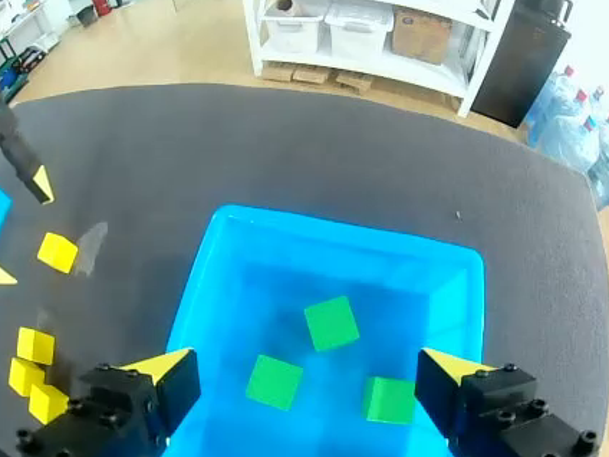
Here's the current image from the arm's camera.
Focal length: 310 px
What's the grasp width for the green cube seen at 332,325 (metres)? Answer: 0.028 m
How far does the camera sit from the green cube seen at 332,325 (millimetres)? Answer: 186 mm
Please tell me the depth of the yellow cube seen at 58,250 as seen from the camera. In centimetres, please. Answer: 21.7 cm
